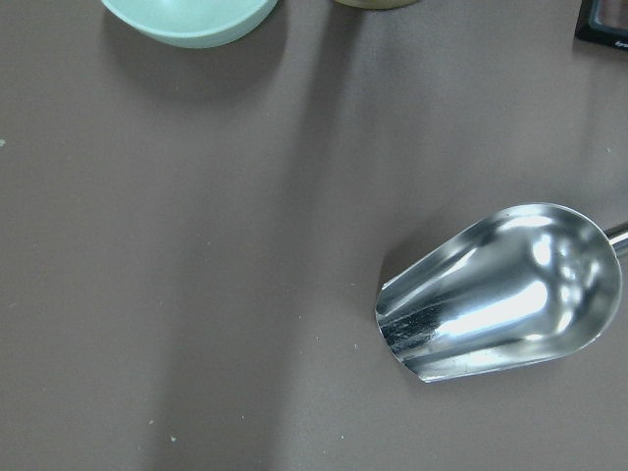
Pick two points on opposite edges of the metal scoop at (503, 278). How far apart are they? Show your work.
Physical size ≈ 9.9 cm
Edge pixels: (491, 215), (520, 366)
Apparent size = √((520 − 491)² + (366 − 215)²) = 154 px
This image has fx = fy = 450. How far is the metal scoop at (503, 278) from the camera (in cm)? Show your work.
Depth = focal length × physical size / apparent size = 450 × 9.9 / 154 = 28.9 cm
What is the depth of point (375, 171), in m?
0.32
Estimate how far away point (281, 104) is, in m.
0.33
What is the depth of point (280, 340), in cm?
32.1
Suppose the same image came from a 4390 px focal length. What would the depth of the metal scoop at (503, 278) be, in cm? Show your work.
Depth = focal length × physical size / apparent size = 4390 × 9.9 / 154 = 282.2 cm
